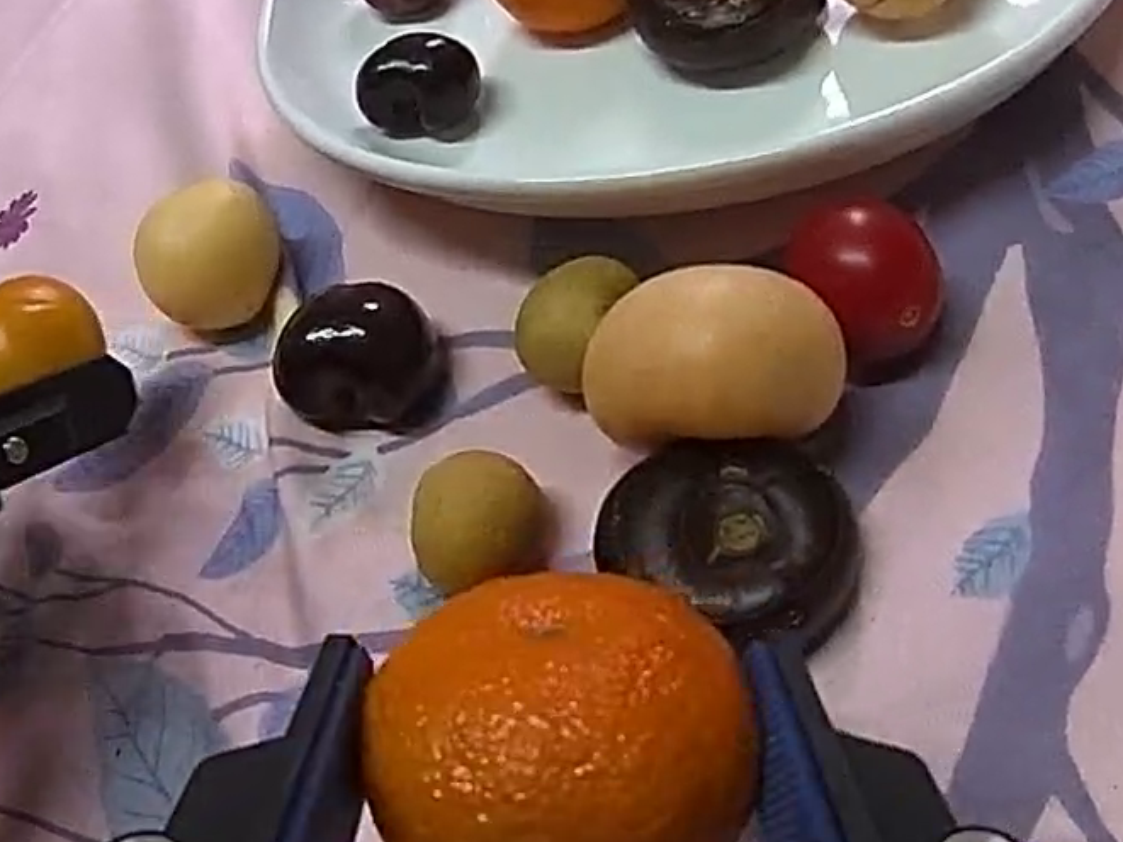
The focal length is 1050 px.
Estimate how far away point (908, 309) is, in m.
0.182
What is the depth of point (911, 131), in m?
0.189
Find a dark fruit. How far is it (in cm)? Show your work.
Position in the image: (357, 357)
Endpoints: (357, 284), (357, 428)
Apparent span = 428 - 284 = 144 px
True span ~ 3.1 cm
Depth = focal length * true span / apparent span = 1050 * 3.1 / 144 = 22.6 cm
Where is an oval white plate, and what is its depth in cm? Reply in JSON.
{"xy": [593, 128], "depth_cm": 25.4}
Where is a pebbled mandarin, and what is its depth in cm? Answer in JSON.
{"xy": [556, 732], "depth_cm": 10.0}
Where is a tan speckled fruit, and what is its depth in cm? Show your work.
Position in the image: (479, 518)
Endpoints: (411, 538), (543, 495)
Apparent span = sqrt((543 - 411)**2 + (538 - 495)**2) = 139 px
True span ~ 2.5 cm
Depth = focal length * true span / apparent span = 1050 * 2.5 / 139 = 18.9 cm
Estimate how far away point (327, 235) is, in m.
0.270
